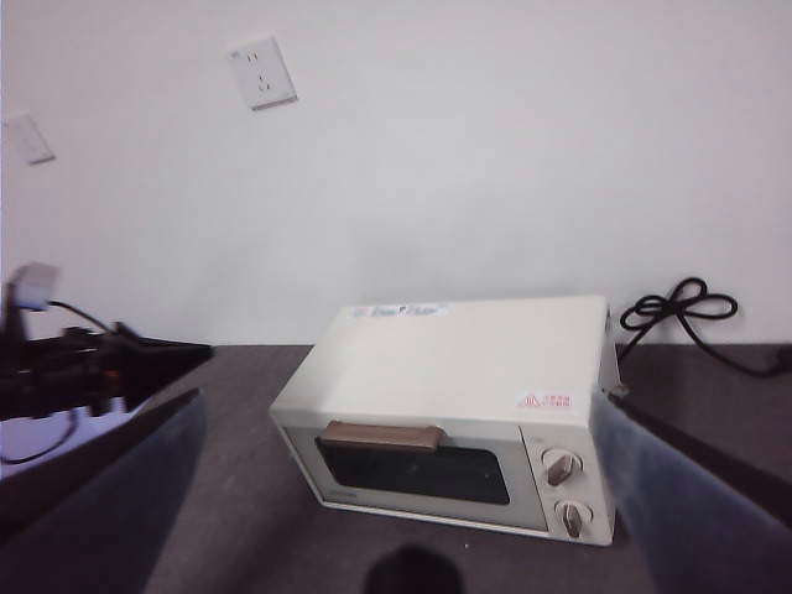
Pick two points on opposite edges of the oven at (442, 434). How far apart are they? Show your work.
Actual size ≈ 26.5 cm
Opposite edges: (440, 521), (446, 302)
Size in the image = √((446 − 440)² + (521 − 302)²) = 219 px
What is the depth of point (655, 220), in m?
0.758
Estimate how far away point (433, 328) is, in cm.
68.6
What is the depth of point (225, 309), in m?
1.160
